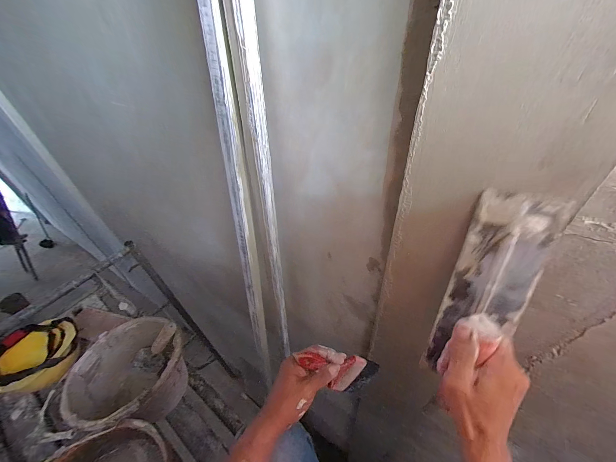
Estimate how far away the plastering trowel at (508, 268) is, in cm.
31.4
